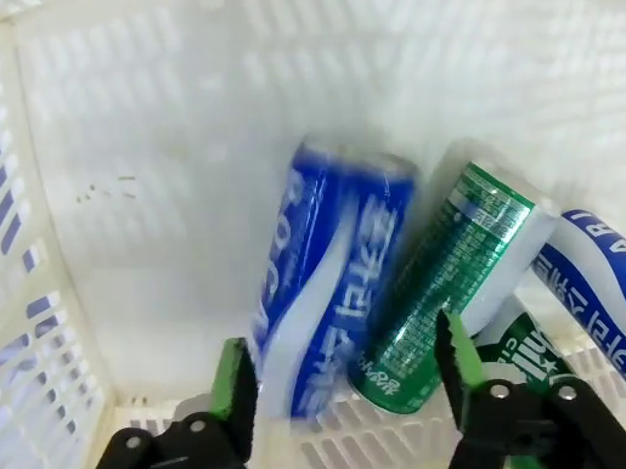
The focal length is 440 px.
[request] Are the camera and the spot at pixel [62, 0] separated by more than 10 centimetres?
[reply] Yes
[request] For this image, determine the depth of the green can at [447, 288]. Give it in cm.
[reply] About 19.3 centimetres
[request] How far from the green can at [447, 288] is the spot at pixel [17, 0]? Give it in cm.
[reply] About 22.3 centimetres
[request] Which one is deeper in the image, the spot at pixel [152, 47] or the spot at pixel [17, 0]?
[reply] The spot at pixel [152, 47]
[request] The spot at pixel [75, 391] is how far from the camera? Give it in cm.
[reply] About 21.4 centimetres
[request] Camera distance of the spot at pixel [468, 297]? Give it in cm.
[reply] About 19.0 centimetres
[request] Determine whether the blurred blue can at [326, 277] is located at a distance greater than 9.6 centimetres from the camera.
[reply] Yes
